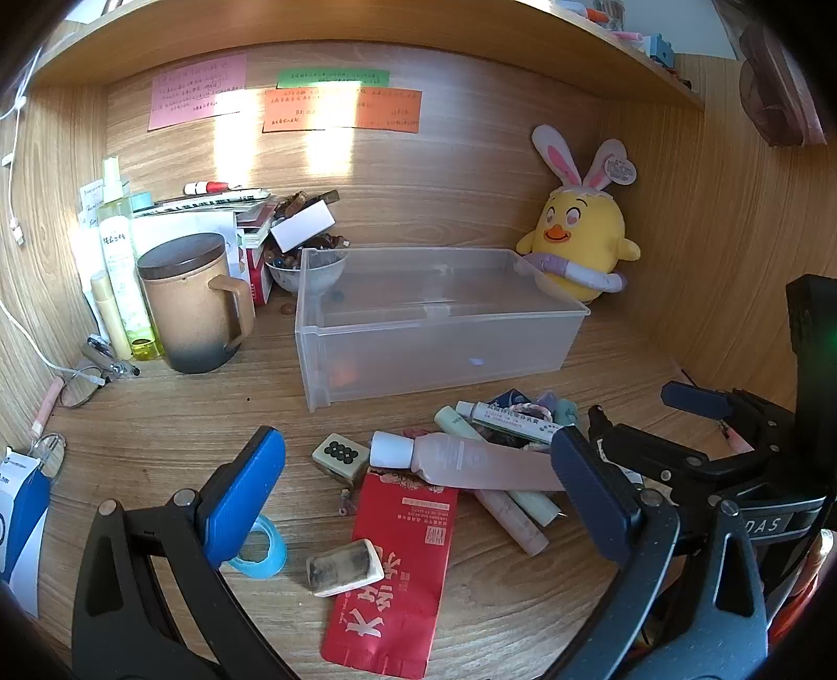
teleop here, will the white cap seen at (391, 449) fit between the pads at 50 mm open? yes
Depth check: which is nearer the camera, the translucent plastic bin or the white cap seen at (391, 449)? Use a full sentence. Between the white cap seen at (391, 449) and the translucent plastic bin, the nearer to the camera turns out to be the white cap.
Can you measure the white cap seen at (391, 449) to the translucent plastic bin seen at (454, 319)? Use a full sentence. The direct distance between the white cap seen at (391, 449) and the translucent plastic bin seen at (454, 319) works out to 106 mm.
